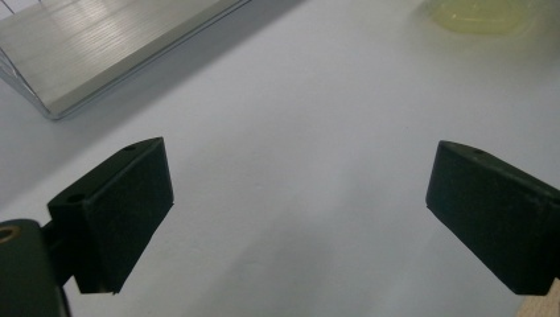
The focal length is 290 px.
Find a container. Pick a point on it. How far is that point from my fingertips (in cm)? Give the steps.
Where the fingertips would meet: at (305, 163), depth ~ 11.2 cm
Container: at (480, 15), depth ~ 22.4 cm
Forward = object depth - fingertip depth = 22.4 - 11.2 = 11.2 cm
Right of the fingertips ~ 14.8 cm
Down from the fingertips ~ -11.5 cm
Distance = sqrt(forward**2 + right**2 + down**2) = sqrt(11.2**2 + 14.8**2 + (-11.5)**2) = 21.8 cm
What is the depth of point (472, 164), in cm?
7.5
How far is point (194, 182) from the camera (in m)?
0.164
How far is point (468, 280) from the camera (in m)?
0.125
